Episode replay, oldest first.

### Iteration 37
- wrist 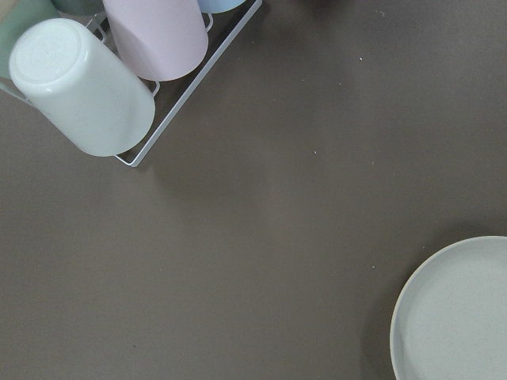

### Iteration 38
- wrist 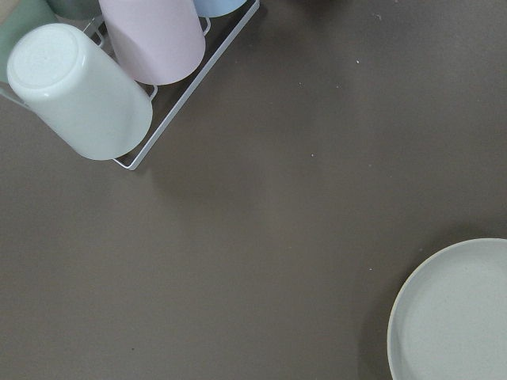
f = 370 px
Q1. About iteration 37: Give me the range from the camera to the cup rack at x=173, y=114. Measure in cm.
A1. 38.3


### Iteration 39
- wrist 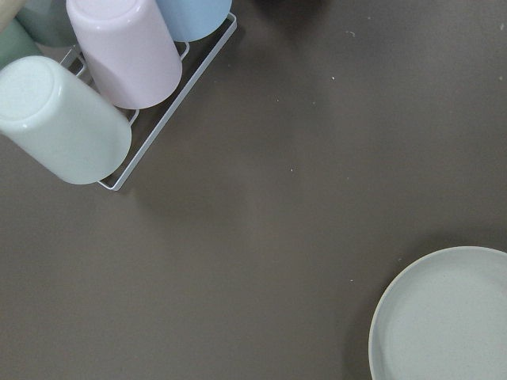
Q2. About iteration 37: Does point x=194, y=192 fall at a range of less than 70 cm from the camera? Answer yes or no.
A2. yes

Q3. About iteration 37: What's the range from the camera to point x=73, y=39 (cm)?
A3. 22.9

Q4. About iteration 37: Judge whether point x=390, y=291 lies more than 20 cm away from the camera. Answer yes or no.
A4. yes

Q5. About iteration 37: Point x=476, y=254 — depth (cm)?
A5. 36.0

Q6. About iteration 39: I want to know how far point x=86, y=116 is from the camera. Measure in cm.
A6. 26.2

